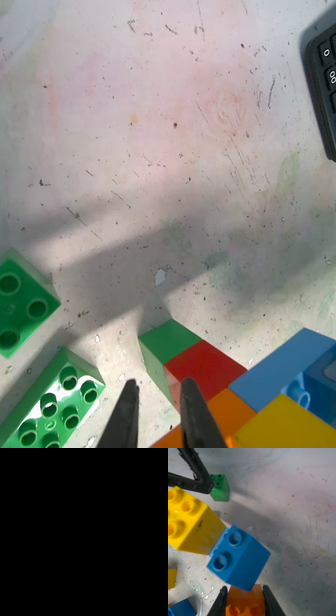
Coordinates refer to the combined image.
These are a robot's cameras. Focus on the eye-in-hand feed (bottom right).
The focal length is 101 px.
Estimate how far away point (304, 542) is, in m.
0.180
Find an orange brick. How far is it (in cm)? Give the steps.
Pixel: (245, 603)
Edge pixels: (226, 601), (264, 601)
Size in the image = 264 - 226 = 38 px
Physical size ≈ 2.8 cm
Distance from the camera = focal length · physical size / size in the image = 101 · 2.8 / 38 = 7.4 cm
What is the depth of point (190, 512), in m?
0.063
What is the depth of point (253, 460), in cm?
24.4
